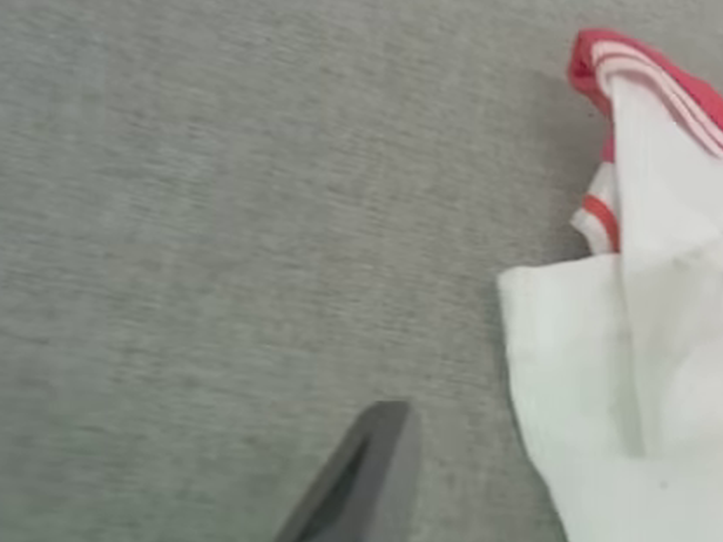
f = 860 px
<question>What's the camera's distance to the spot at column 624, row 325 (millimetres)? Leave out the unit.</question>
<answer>169</answer>
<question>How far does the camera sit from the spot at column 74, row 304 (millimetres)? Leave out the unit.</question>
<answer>170</answer>
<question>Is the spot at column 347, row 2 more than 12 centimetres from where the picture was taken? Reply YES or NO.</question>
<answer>YES</answer>
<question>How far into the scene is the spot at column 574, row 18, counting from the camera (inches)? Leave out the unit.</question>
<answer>9.7</answer>
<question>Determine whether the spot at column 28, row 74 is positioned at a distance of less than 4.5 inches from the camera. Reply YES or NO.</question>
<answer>NO</answer>
